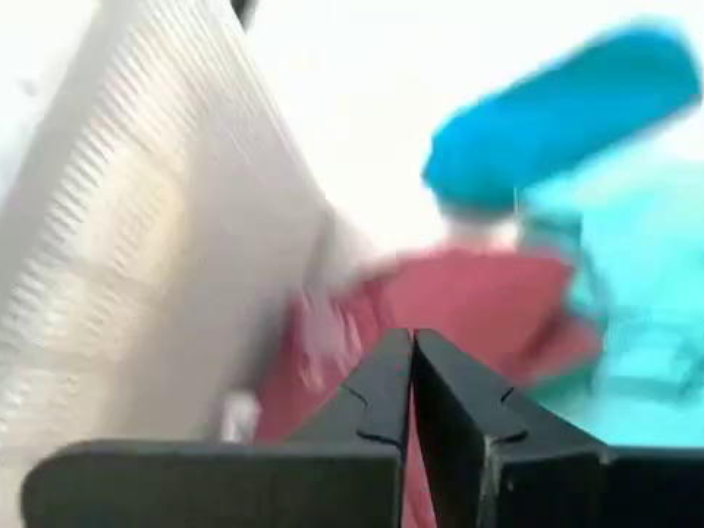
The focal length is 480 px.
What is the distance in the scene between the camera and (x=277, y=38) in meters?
0.40

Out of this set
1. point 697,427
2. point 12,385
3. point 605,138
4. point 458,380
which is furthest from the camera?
point 605,138

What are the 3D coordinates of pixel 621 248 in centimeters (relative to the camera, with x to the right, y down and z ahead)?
(11.8, -0.7, 20.7)

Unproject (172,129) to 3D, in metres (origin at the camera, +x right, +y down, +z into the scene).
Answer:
(-0.061, -0.046, 0.161)

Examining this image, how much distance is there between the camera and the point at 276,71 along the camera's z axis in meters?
0.39

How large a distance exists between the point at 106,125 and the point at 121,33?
0.085 ft

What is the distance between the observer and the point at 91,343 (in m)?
0.15

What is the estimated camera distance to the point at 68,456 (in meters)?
0.04

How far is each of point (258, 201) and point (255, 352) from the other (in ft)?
0.27

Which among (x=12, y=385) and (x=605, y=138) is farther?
(x=605, y=138)

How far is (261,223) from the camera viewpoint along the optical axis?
238 millimetres

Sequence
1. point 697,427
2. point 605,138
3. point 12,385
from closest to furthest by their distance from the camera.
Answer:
point 12,385
point 697,427
point 605,138

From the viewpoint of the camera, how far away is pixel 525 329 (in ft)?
0.61

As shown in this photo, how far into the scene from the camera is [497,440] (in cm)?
5.8

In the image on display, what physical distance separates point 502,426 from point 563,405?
0.16 metres

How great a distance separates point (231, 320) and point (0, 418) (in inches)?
4.23

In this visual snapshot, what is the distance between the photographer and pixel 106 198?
5.62 inches

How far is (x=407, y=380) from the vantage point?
0.08 meters

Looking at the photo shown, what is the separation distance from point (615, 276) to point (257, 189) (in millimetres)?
165

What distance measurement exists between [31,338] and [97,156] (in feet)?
0.18

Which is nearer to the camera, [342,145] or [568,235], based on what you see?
[568,235]

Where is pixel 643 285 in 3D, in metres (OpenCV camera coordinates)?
(0.123, 0.009, 0.198)

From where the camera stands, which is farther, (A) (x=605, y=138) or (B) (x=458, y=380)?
(A) (x=605, y=138)
